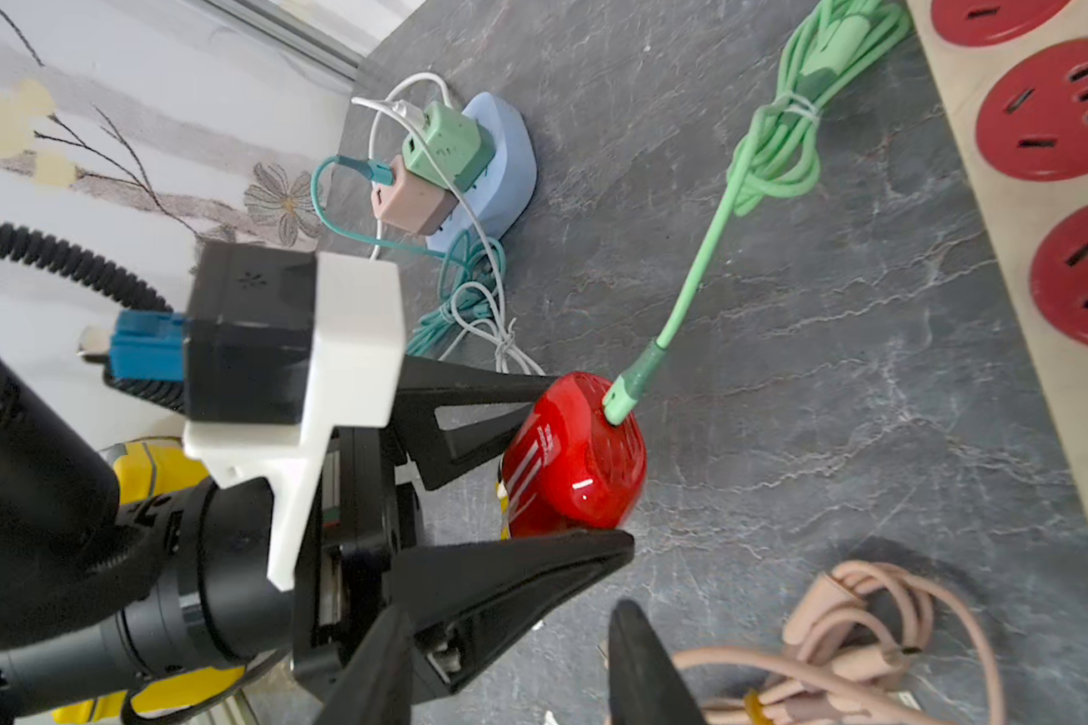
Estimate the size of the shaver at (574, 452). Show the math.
Physical span ≈ 4.8 cm
Endpoints: (502, 460), (645, 445)
Apparent span = √((645 - 502)² + (460 - 445)²) = 144 px
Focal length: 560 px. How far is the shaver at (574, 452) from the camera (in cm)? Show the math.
Depth = focal length × physical span / apparent span = 560 × 4.8 / 144 = 18.7 cm
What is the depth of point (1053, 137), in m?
0.15
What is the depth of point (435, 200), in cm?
37.9
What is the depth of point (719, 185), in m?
0.26
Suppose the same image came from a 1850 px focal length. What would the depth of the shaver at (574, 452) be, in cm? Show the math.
Depth = focal length × physical span / apparent span = 1850 × 4.8 / 144 = 61.7 cm
